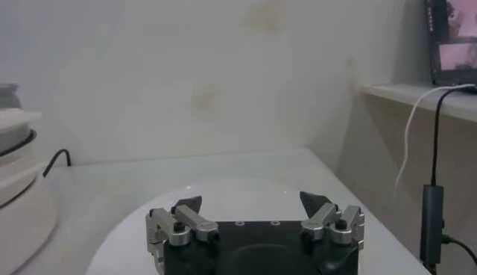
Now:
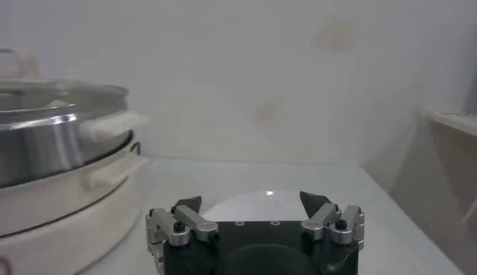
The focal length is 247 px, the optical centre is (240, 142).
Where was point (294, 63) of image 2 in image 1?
[225, 47]
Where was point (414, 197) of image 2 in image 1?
[358, 170]
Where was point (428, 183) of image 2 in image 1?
[370, 154]
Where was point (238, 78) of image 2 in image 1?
[168, 68]
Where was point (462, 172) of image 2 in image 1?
[397, 140]
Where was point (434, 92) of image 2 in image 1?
[363, 65]
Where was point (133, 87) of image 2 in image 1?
[52, 87]
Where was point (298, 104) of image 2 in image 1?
[235, 90]
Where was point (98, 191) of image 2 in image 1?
out of view
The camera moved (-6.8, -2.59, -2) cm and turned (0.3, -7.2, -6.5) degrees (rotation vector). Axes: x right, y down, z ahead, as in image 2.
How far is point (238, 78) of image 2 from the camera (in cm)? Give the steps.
Match in image 1: (168, 68)
Lens distortion: small
With the camera's turn undone = (168, 68) rotated by (-0.3, 7.2, 6.5) degrees = (209, 66)
Shift in x = 209 - 238 = -29 px
Pixels from centre = 209 - 240 = -31 px
Depth = (focal length × move right - pixels from centre × move ahead) / shift = (247 × (-6.8) - (-31) × (-2)) / (-29) = (-1679.6 - 62) / (-29) = -1741.6 / (-29) = 60.1 cm
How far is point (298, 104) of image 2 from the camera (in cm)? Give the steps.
Match in image 1: (235, 90)
Lens distortion: small
With the camera's turn undone = (235, 90) rotated by (-0.3, 7.2, 6.5) degrees = (272, 93)
Shift in x = 272 - 298 = -26 px
Pixels from centre = 272 - 240 = 32 px
Depth = (focal length × move right - pixels from centre × move ahead) / shift = (247 × (-6.8) - 32 × (-2)) / (-26) = (-1679.6 - (-64)) / (-26) = -1615.6 / (-26) = 62.1 cm
